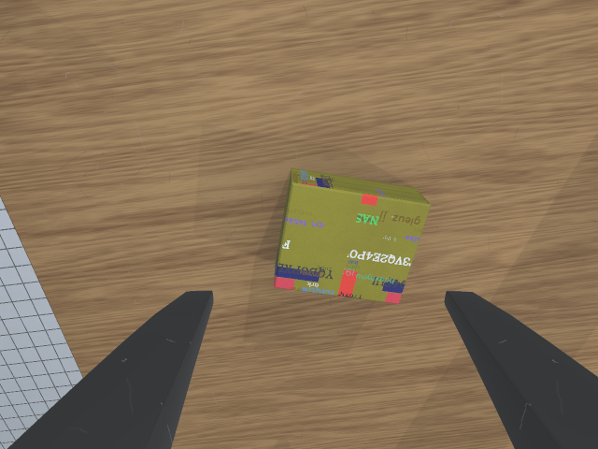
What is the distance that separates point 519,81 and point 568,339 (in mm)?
161

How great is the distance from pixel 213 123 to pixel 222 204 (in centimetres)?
4.0

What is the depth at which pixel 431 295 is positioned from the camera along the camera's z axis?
22.3cm

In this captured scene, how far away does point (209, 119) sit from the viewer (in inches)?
7.13

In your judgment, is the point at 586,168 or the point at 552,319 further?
the point at 552,319

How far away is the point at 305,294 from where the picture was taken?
0.221m

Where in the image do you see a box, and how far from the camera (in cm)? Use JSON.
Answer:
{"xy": [348, 236], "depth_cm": 17.9}

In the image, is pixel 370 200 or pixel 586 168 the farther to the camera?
pixel 586 168

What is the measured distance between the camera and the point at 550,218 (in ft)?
0.676

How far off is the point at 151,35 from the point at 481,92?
5.83 inches

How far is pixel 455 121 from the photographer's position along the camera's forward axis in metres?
0.184

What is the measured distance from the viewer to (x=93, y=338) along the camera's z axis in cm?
22.9

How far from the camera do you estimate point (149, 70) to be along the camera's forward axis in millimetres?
172

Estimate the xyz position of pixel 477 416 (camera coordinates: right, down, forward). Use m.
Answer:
(0.121, 0.129, 0.264)

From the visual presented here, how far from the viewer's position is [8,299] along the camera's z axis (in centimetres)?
114.3

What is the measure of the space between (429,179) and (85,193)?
0.560 ft

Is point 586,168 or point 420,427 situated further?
point 420,427

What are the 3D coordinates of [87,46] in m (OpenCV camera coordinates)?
(-0.091, -0.076, 0.167)
